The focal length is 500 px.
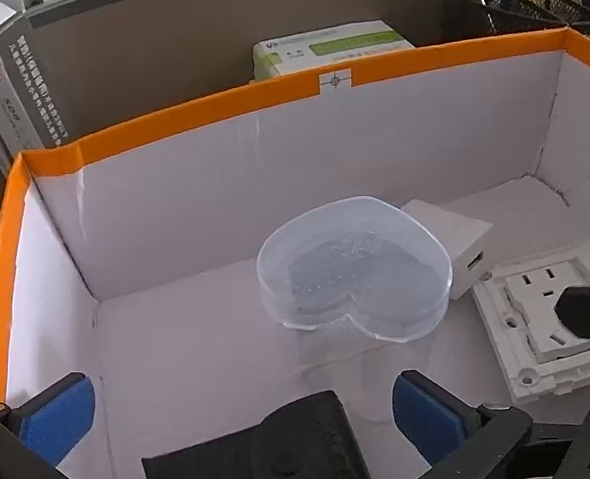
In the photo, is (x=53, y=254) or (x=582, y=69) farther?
(x=582, y=69)

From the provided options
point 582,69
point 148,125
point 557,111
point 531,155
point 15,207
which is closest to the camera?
point 15,207

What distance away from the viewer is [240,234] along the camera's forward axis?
0.254 meters

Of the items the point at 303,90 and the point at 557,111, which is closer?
the point at 303,90

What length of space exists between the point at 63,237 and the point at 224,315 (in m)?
0.088

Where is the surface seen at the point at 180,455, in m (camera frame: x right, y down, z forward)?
(-0.040, 0.077, 0.164)

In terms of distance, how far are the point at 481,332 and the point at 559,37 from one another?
0.161 metres

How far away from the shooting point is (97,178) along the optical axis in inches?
8.07

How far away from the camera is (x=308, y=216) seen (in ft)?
0.576

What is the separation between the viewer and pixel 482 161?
0.274m

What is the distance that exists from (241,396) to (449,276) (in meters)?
0.110

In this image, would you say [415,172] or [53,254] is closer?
[53,254]

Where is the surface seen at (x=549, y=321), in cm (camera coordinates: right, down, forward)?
(10.8, 3.3, 19.2)

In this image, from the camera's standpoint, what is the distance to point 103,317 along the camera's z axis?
25.2cm

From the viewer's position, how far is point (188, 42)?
301 millimetres

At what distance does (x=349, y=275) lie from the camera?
160mm

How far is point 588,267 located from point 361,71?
13.8 cm

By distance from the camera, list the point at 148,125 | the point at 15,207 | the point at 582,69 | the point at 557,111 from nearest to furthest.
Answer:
the point at 15,207
the point at 148,125
the point at 582,69
the point at 557,111

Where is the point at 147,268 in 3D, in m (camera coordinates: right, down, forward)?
(-0.075, 0.015, 0.251)

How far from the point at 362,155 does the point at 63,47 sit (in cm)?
19.5

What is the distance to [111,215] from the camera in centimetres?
22.0

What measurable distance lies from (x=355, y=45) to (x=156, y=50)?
0.125 meters

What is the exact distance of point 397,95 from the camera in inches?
8.89
